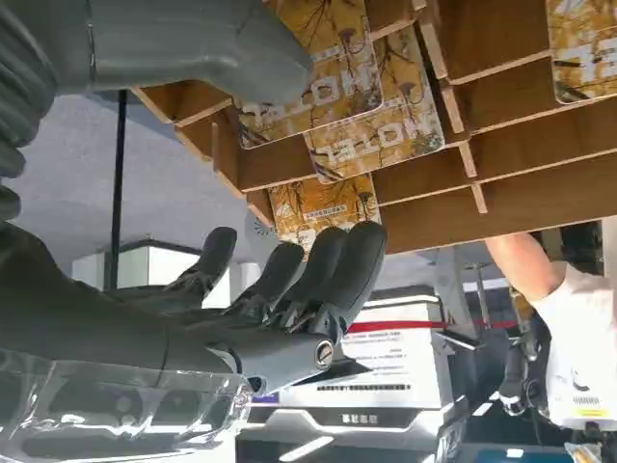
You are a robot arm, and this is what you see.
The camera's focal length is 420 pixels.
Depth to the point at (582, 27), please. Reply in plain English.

The estimated depth of the point at (582, 27) from the camera is 11.7 cm.

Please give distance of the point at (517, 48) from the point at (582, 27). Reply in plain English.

A straight line from the point at (517, 48) to the point at (582, 27) would be 1.7 cm long.

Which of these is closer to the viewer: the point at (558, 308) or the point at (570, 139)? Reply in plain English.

Between the point at (558, 308) and the point at (570, 139), the one that comes first in depth is the point at (570, 139).

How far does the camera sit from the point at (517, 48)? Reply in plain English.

Relative to the camera, the point at (517, 48) sits at a depth of 12.9 cm.

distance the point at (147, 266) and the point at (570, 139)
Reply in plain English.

Taking depth into account, the point at (147, 266) and the point at (570, 139) are 287.1 cm apart.

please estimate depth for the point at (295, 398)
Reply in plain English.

The depth of the point at (295, 398) is 573.6 cm.

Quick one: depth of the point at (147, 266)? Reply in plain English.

From the lens, the point at (147, 266) is about 276.5 cm away.

